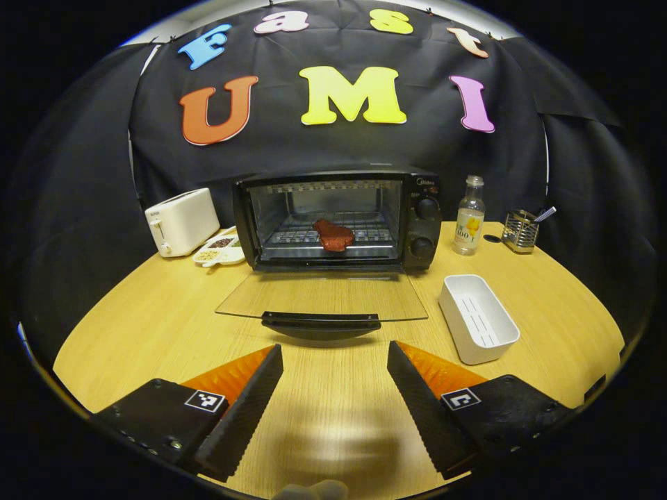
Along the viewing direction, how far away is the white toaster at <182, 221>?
445 mm.
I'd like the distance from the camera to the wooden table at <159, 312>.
283 mm.
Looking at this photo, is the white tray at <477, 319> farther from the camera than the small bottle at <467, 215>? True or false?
False.
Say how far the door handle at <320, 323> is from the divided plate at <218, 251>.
361 mm.
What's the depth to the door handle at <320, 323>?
224 mm.
